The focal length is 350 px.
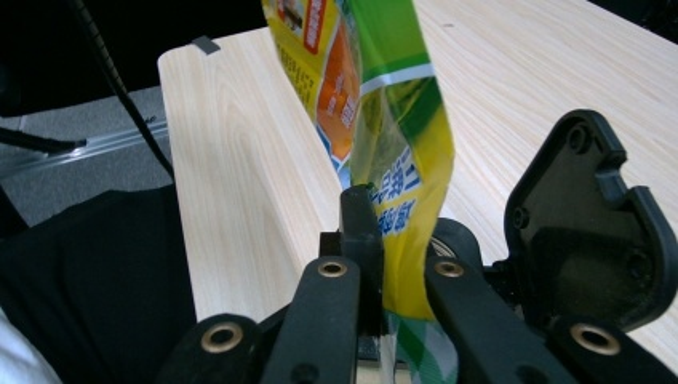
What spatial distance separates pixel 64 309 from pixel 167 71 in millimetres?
285

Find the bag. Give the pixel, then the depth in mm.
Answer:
(384, 104), 78 mm

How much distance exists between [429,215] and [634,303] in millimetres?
58

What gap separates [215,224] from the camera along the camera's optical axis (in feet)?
0.946

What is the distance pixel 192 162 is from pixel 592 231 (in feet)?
1.043

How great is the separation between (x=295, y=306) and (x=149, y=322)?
1.067ft

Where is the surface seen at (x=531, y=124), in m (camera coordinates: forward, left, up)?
(0.346, -0.193, 0.068)

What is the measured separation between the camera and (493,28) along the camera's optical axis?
46.4cm

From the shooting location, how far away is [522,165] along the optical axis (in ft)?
1.028

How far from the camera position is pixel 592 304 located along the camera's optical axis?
3.43 inches

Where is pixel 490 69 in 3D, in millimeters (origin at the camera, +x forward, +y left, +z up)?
(405, -178, 143)

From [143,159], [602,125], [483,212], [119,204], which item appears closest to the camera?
[602,125]

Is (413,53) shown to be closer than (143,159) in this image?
Yes

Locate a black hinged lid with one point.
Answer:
(586, 232)

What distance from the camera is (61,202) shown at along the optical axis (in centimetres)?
110.9

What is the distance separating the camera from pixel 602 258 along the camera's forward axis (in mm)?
92

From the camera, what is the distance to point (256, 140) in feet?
1.143

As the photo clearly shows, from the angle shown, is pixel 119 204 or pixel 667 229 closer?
pixel 667 229

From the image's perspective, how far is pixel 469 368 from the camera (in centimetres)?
5.6
